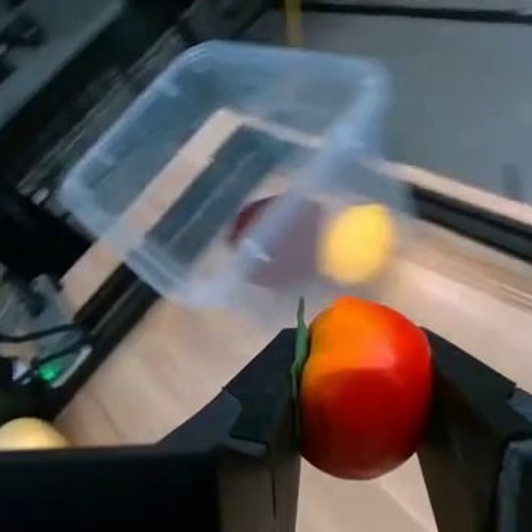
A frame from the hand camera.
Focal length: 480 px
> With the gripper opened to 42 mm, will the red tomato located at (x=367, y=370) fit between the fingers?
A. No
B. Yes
B.
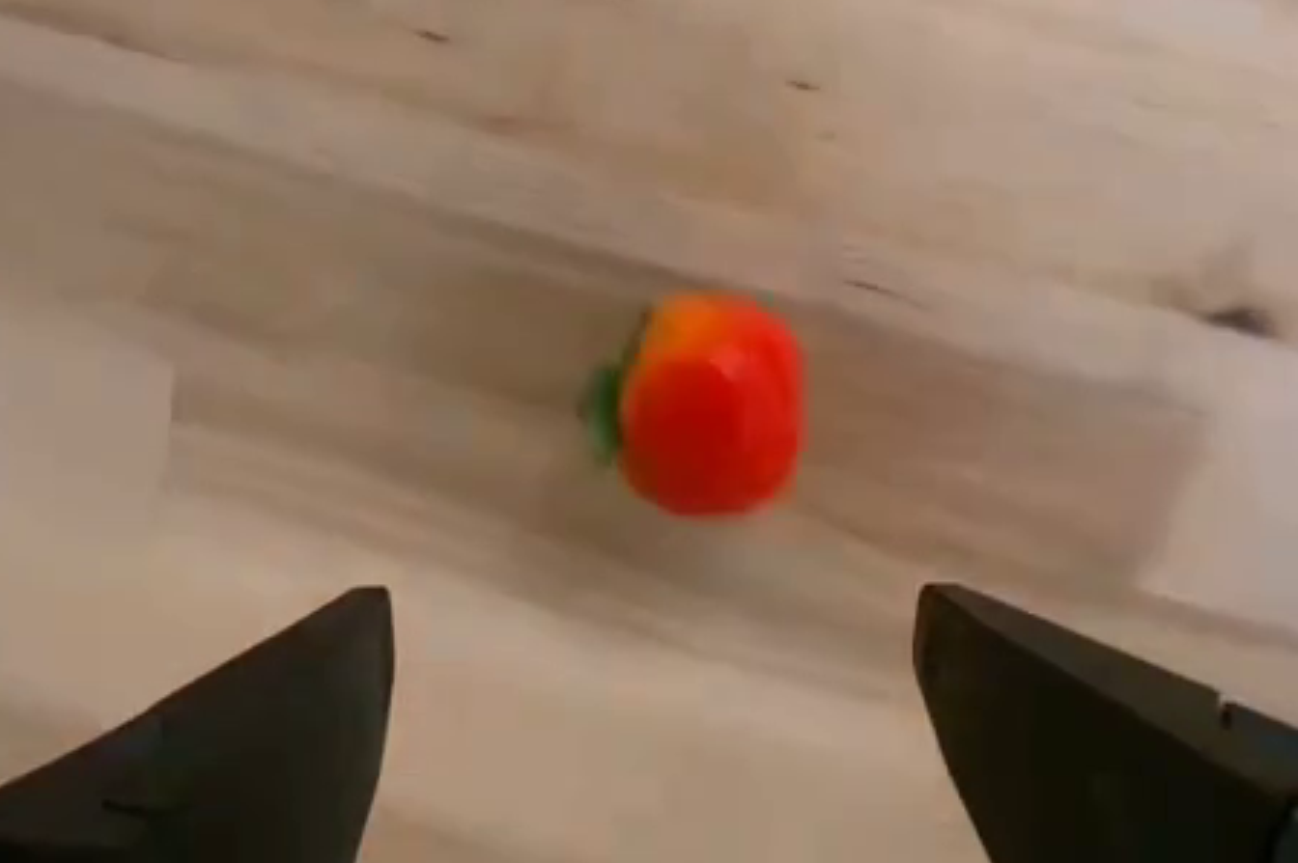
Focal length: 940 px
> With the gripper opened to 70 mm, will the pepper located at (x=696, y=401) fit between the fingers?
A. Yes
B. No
A.
